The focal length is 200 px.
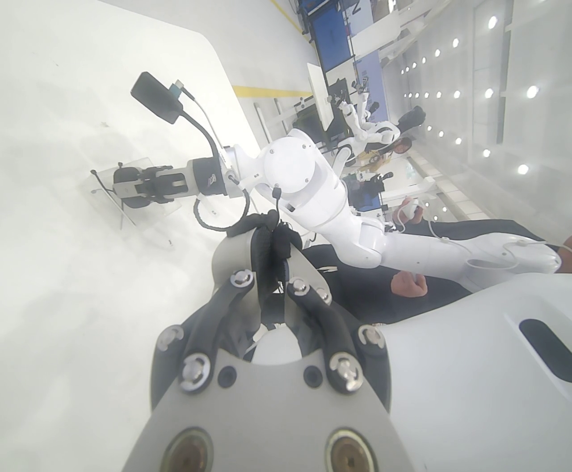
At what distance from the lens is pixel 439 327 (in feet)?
1.031

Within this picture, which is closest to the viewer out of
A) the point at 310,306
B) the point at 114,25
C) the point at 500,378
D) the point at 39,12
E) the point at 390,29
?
the point at 310,306

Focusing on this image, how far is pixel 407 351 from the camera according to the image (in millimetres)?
303

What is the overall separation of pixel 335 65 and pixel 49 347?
7285 mm

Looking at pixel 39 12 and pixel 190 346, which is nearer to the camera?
pixel 190 346

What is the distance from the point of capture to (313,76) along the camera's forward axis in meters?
1.935

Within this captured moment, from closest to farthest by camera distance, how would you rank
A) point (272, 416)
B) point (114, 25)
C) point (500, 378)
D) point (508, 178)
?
point (272, 416), point (500, 378), point (114, 25), point (508, 178)

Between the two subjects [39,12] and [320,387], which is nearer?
[320,387]

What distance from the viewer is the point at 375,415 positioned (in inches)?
2.03

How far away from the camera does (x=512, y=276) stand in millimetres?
356

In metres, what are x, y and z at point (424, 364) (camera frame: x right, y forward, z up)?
(0.211, 0.281, -0.183)

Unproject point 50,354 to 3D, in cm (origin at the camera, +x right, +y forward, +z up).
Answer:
(-25.2, 22.3, -13.5)

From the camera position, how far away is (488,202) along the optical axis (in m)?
4.510

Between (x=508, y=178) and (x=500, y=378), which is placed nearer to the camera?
(x=500, y=378)

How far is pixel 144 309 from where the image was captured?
0.312 m

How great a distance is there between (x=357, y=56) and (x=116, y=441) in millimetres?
7340

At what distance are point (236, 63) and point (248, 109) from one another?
46.5 centimetres

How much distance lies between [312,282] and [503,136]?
6330mm

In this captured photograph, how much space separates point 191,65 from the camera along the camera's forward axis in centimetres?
51.0

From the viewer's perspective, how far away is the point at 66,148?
0.883 ft

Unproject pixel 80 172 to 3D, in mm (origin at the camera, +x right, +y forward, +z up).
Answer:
(-272, 278, 86)

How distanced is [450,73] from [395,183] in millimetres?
2670

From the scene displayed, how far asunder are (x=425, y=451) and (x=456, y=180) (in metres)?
6.956
